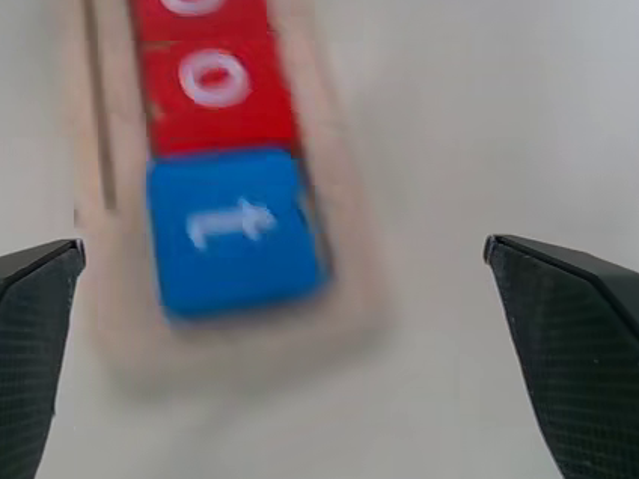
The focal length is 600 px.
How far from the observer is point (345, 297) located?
0.13m

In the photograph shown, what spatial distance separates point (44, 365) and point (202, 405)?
0.142 feet

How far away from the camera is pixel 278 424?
0.12 metres

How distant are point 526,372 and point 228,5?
0.10 metres

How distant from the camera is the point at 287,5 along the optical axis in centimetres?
14.4

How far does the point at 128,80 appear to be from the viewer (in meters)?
0.14

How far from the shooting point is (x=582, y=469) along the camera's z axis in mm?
82

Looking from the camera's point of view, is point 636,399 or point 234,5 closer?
point 636,399

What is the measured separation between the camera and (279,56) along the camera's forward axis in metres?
0.14

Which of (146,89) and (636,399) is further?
(146,89)

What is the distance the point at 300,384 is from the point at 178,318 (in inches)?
1.21

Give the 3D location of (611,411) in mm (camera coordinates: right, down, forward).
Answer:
(34, 20, 74)

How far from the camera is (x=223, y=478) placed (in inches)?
4.65

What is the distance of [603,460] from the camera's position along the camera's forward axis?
0.08 meters

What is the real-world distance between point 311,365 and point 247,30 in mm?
77

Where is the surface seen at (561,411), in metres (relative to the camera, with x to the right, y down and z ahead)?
(0.032, 0.023, 0.085)

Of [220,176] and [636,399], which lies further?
[220,176]

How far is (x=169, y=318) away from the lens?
0.12m

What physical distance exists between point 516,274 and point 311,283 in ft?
0.12

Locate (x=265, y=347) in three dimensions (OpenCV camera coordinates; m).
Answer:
(-0.011, 0.023, 0.127)

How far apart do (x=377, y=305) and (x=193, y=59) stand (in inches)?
2.70
